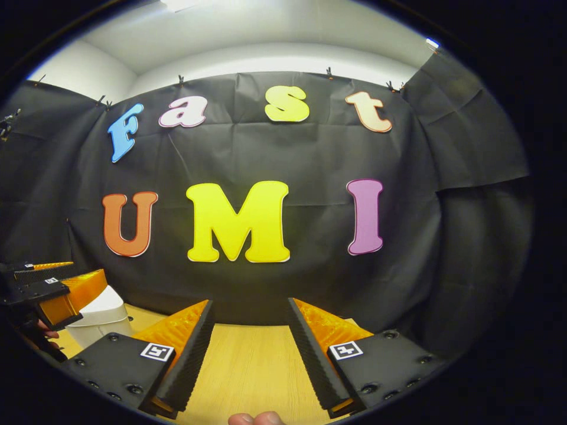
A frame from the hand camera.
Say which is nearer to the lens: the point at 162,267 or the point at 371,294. It's the point at 162,267.
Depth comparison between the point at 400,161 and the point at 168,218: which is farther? I think the point at 400,161.
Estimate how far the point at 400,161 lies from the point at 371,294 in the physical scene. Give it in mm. The distance is about 664 millimetres.
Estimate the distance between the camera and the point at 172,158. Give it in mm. Estimated at 627 millimetres.
